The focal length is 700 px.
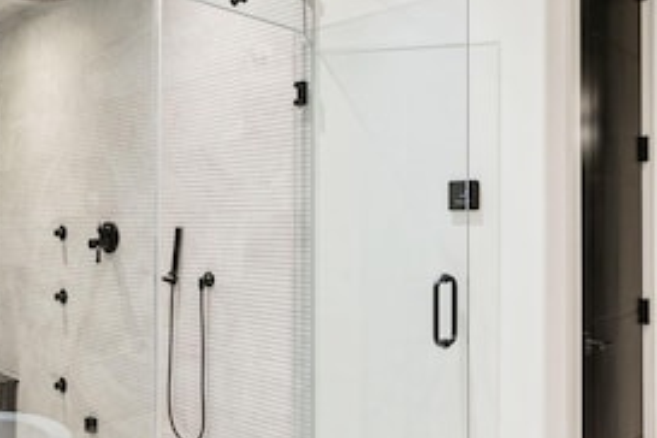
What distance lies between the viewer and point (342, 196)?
9.28 ft

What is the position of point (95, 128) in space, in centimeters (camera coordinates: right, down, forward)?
(-81, -31, 230)

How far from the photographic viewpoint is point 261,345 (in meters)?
2.81

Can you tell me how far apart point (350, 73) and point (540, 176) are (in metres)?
0.83

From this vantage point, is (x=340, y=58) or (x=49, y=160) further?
(x=340, y=58)

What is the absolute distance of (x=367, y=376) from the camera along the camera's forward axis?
2757mm

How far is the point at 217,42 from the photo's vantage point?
2661 mm

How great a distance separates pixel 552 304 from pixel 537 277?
10 centimetres

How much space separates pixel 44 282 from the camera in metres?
2.15

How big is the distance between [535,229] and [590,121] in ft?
1.98

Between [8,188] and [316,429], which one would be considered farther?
[316,429]

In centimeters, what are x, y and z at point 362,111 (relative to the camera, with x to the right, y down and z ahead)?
(11, -42, 276)

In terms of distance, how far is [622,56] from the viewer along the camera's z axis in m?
3.06

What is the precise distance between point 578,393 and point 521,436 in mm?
307

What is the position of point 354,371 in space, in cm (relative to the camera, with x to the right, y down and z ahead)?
(8, 60, 279)

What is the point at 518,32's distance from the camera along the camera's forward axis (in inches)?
95.8

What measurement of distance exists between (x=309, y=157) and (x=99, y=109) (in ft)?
3.09

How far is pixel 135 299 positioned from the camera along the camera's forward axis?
8.06 ft

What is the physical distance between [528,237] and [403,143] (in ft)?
1.80

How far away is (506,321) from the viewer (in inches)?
97.5
